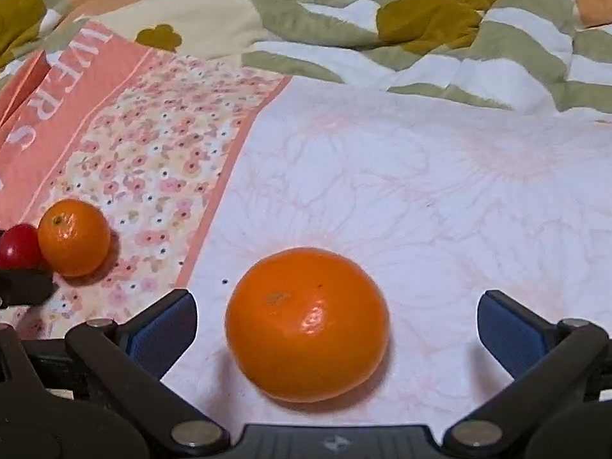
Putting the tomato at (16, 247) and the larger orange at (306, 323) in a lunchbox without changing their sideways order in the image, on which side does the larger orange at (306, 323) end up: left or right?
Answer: right
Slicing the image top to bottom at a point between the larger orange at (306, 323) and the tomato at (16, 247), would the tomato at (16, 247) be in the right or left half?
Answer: left
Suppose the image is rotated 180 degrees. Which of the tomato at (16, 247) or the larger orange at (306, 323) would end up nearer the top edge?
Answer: the larger orange
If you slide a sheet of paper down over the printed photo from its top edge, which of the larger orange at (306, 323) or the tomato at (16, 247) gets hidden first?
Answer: the tomato
